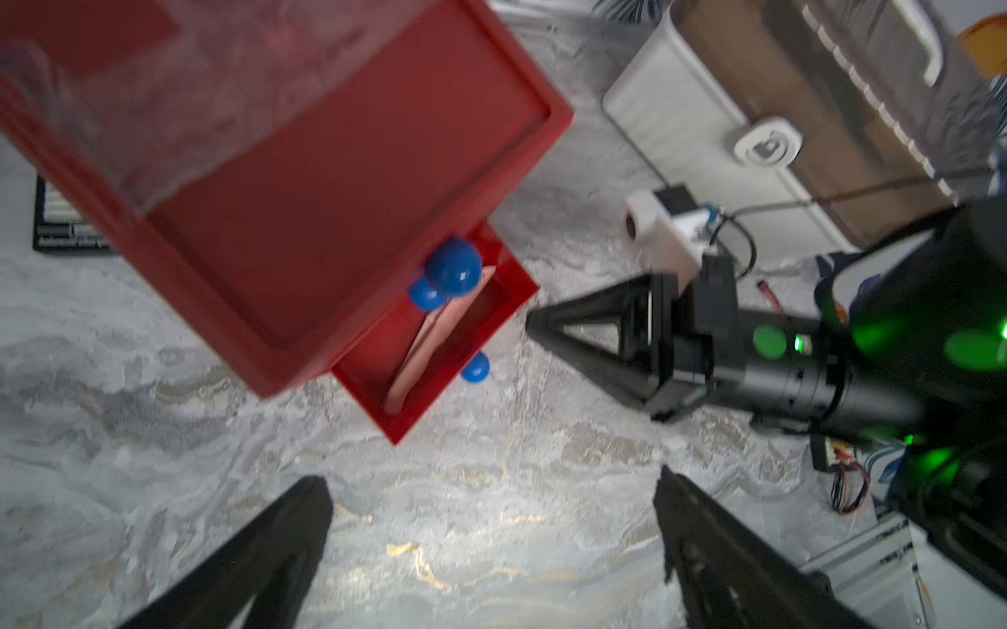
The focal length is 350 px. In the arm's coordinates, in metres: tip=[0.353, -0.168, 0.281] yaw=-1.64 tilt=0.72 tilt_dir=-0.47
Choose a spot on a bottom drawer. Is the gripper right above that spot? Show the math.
Bottom drawer: at (365, 370)
Going straight down, the gripper lands at: (409, 407)
Gap right in the picture ≈ -0.040 m
Gap up in the picture ≈ 0.032 m
Picture right, in the arm's axes = (cos(yaw), sin(yaw)) = (cos(-1.64), sin(-1.64)) = (-0.069, -0.998)
Picture up, in the arm's axes = (-sin(yaw), cos(yaw)) = (0.998, -0.069)
Move = gap right · picture right + gap up · picture up = -0.040 · (-0.069, -0.998) + 0.032 · (0.998, -0.069) = (0.035, 0.038) m
Goal = tip + move = (0.353, -0.168) + (0.035, 0.038) = (0.388, -0.130) m
Distance to move = √(0.035² + 0.038²) = 0.052 m
Lined up (within 0.02 m)? 0.052 ≥ 0.02, so no
